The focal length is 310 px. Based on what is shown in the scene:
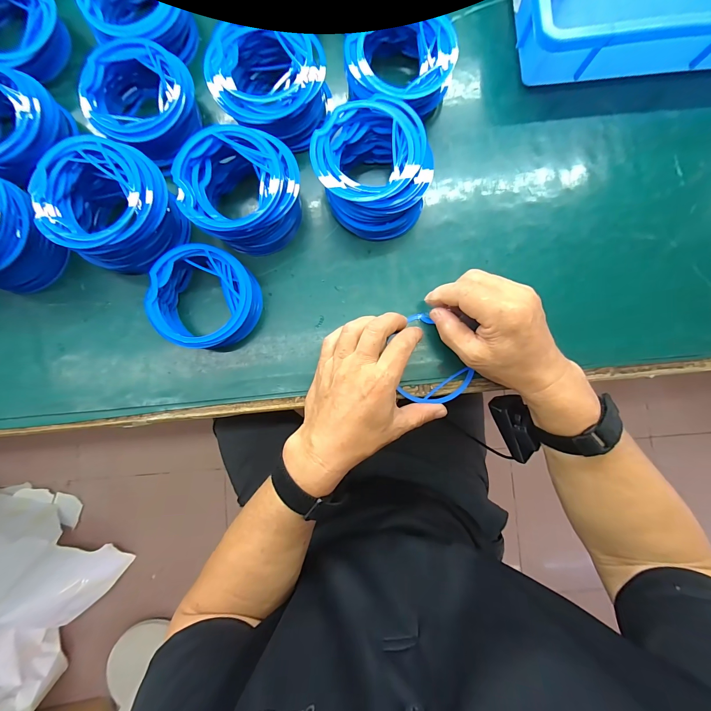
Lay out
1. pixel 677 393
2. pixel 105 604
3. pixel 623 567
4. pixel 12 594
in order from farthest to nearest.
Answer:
pixel 677 393 > pixel 105 604 > pixel 12 594 > pixel 623 567

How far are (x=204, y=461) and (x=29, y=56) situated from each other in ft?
3.467

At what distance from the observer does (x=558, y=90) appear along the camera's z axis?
34.3 cm

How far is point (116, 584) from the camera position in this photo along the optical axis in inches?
40.02

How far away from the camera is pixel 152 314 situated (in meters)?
0.296

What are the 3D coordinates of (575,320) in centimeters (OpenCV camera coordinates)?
(23.7, -3.8, 33.4)

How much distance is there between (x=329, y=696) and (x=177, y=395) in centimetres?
26.7

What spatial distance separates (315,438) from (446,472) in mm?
335

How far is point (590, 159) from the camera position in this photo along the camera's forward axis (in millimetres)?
335

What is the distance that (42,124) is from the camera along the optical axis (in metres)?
0.311

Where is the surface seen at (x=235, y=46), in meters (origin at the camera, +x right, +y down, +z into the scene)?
(-0.115, -0.296, 0.297)

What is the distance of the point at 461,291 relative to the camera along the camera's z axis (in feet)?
0.862

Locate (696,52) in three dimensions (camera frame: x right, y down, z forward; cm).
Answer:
(34.3, -30.4, 31.1)

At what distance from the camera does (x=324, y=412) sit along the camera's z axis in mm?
282

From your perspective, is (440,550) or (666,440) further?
(666,440)

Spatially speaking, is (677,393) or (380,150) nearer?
(380,150)

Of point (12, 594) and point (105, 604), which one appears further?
point (105, 604)

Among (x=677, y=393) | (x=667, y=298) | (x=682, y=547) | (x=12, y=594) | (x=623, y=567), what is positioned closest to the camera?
(x=682, y=547)

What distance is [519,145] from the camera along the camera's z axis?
33.7cm

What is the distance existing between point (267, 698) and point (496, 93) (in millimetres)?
568

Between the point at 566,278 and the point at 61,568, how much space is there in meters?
1.456

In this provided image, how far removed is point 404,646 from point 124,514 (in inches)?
47.25

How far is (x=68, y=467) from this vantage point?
1.058 meters
